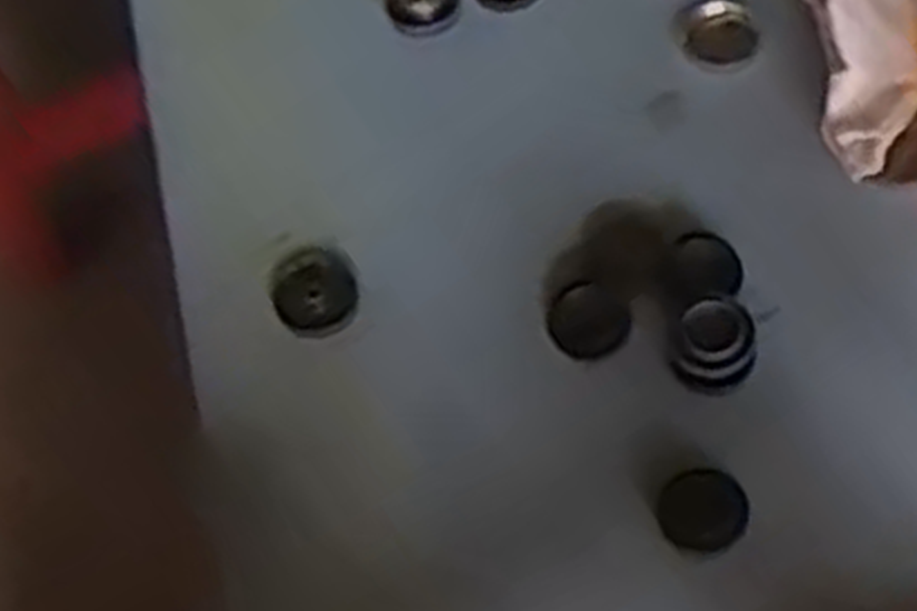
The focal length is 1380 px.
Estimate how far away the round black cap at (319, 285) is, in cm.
53.9
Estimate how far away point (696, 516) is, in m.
0.499
